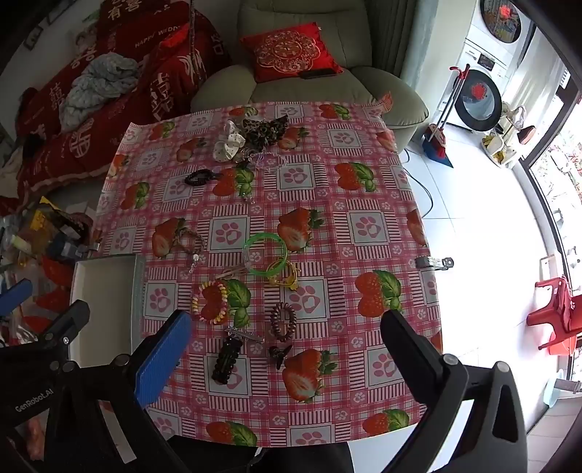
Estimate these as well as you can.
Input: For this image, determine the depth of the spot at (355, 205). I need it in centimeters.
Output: 41.1 cm.
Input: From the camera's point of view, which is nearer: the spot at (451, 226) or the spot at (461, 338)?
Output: The spot at (461, 338).
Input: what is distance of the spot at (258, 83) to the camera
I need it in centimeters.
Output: 81.6 cm.
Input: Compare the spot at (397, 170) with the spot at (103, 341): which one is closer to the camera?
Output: The spot at (103, 341).
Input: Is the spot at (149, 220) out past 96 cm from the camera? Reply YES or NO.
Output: NO.
